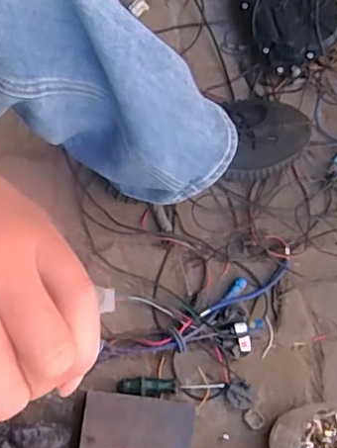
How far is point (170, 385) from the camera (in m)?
0.665
